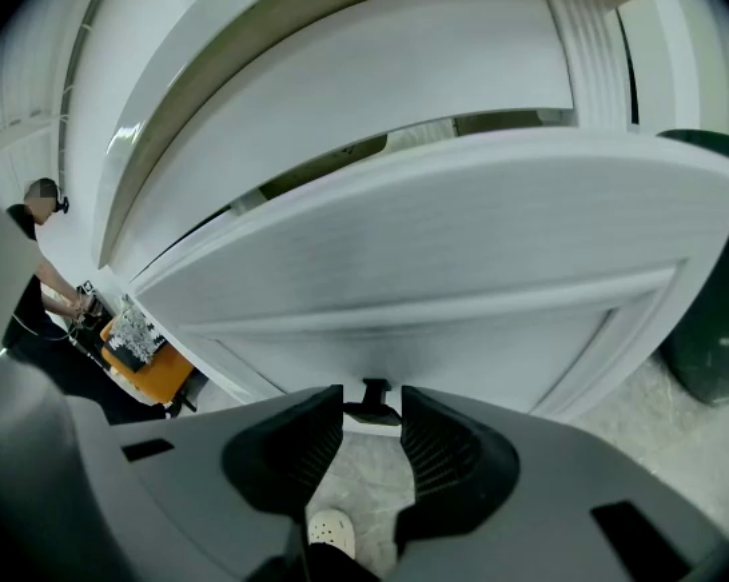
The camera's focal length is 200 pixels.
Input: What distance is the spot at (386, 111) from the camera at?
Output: Around 9.6 cm.
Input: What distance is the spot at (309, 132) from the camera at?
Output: Around 11.3 cm.
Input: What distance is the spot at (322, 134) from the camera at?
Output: Around 11.2 cm.
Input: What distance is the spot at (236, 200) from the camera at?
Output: Around 16.4 cm.
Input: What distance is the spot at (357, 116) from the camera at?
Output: Around 10.1 cm.
